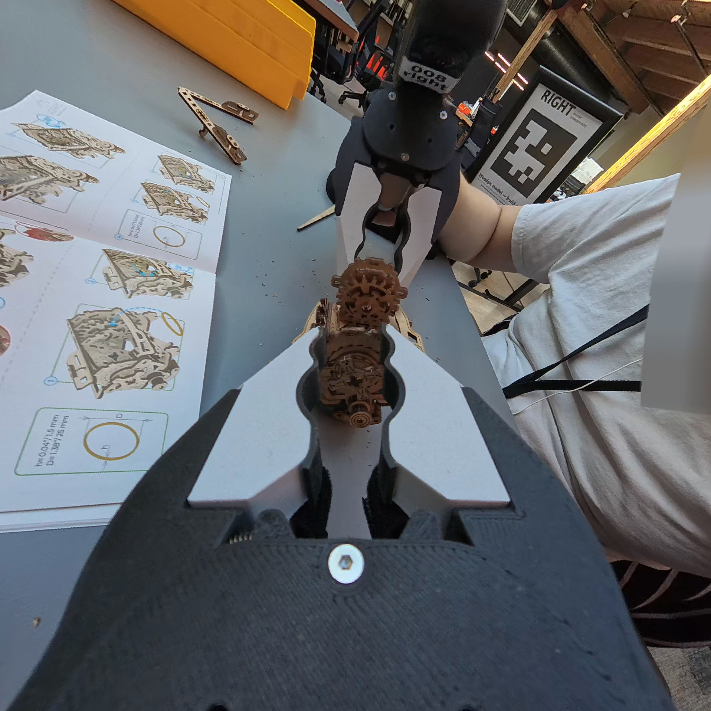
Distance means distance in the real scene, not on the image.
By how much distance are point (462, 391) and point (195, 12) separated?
0.614 m

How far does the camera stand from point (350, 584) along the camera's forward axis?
0.158 feet

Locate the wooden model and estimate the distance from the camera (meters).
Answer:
(352, 369), 0.155 meters

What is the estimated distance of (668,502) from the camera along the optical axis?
276 millimetres

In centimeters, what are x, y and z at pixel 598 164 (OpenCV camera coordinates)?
(378.8, -295.4, 464.7)

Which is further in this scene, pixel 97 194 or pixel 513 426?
pixel 513 426

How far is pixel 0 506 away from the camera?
103 mm

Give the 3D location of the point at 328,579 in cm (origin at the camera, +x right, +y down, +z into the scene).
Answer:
(-0.4, 3.6, 4.8)

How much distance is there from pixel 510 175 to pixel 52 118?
3.164 feet

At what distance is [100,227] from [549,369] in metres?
0.438

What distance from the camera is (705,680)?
1.231 metres

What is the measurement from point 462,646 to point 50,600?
0.443ft

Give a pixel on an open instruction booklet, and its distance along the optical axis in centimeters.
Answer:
[111, 292], 15.5 centimeters

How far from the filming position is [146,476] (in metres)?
0.069

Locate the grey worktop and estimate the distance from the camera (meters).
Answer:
(269, 215), 0.296 meters

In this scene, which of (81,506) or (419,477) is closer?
(419,477)

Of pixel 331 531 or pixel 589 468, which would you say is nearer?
pixel 331 531

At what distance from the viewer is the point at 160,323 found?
0.160m

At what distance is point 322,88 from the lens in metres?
3.487

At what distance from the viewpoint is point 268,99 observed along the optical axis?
481 millimetres
